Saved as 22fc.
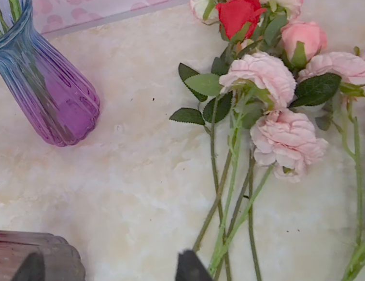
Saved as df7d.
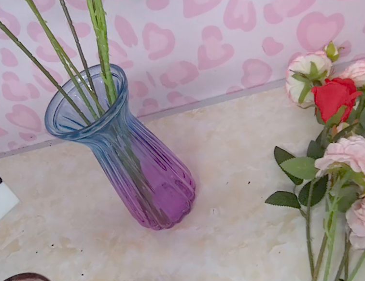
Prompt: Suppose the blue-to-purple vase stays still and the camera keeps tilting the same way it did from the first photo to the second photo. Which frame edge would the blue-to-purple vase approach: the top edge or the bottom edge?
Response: the bottom edge

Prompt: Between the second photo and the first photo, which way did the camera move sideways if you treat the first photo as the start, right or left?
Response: left

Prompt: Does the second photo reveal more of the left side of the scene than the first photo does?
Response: yes

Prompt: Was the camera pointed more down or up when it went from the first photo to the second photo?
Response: up

